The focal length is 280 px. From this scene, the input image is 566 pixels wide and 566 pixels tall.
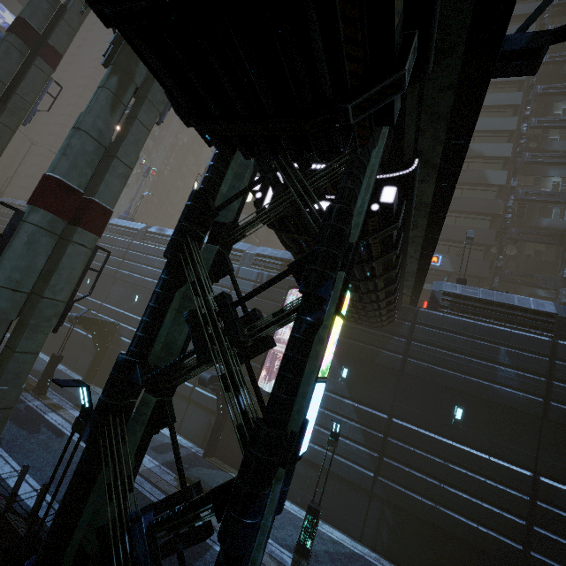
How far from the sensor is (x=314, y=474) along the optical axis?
15125mm

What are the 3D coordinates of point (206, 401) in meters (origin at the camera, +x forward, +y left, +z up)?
(18.31, 4.95, -7.70)

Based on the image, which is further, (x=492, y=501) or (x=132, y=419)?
(x=492, y=501)

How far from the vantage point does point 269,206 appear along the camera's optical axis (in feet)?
19.2

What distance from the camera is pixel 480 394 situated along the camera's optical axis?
13570mm

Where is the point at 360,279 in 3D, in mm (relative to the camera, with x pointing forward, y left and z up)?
(8352, -2284, 91)

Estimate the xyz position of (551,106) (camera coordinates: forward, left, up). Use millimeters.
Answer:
(28969, -27475, 18060)

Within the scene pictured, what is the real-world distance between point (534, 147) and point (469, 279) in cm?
1662

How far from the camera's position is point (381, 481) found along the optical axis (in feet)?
45.4

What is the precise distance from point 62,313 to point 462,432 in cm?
1784

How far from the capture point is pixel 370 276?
26.8ft

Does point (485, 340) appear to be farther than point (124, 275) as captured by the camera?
No

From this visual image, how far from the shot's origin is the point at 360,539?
45.2 ft

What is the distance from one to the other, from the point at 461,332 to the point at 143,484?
1672cm

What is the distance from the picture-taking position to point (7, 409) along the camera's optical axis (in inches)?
353

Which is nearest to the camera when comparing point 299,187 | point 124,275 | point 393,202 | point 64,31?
point 299,187

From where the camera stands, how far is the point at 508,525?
468 inches

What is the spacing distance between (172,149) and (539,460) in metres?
63.8

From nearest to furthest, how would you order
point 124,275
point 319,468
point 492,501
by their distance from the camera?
point 492,501
point 319,468
point 124,275

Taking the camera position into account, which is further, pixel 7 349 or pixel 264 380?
pixel 264 380

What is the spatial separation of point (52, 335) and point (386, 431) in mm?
28670

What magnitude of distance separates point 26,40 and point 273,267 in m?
18.4

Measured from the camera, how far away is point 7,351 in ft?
29.4
